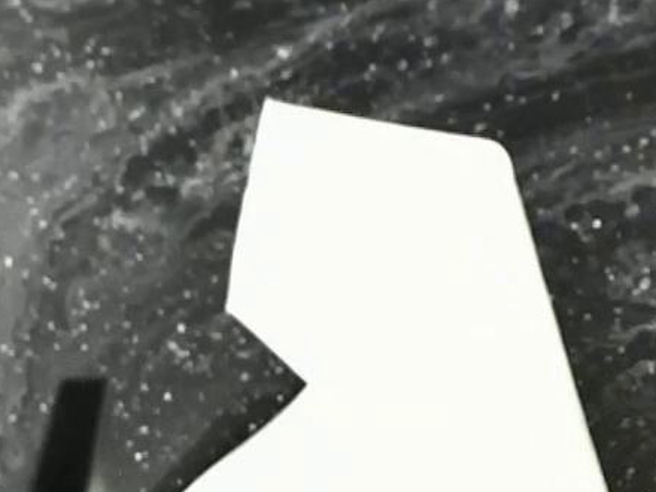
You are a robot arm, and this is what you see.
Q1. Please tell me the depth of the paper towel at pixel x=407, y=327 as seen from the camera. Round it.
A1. ~20 cm.

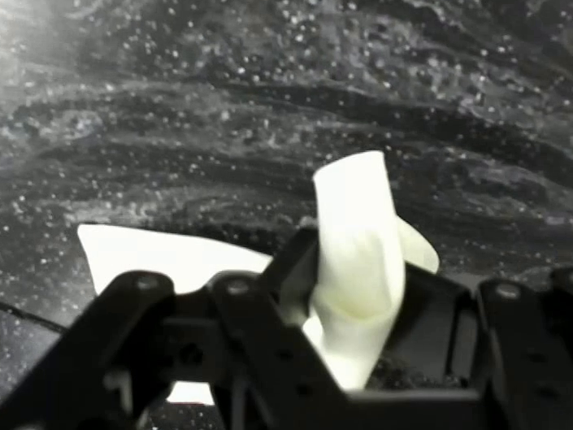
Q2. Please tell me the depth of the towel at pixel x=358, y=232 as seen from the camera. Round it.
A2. ~15 cm.

